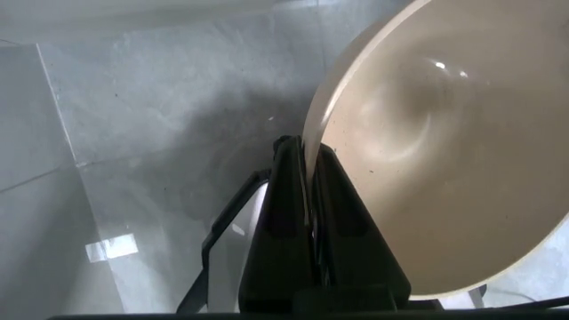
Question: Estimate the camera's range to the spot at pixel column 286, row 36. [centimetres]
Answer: Roughly 60.2 centimetres

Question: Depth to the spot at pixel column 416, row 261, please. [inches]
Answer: Roughly 6.7 inches

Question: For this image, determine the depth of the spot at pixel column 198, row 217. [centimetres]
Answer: Roughly 67.4 centimetres

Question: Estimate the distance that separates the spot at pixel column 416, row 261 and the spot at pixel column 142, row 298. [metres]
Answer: Roughly 0.736 metres

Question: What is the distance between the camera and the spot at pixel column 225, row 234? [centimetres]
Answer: Roughly 45.4 centimetres

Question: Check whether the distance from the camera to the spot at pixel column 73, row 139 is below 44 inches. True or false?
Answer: True

